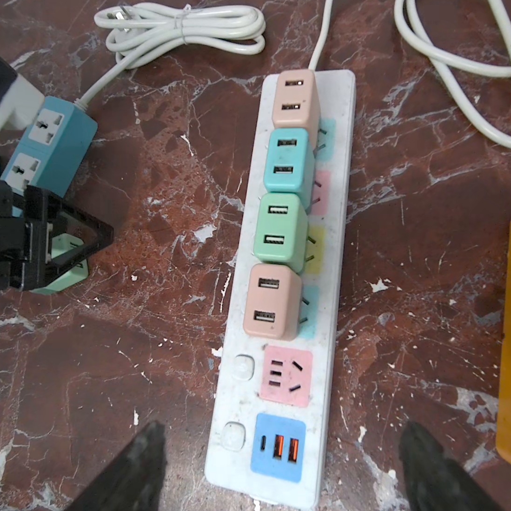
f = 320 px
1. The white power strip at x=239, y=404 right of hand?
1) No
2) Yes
1)
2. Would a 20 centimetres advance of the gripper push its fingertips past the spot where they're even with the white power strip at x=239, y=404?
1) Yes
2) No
1)
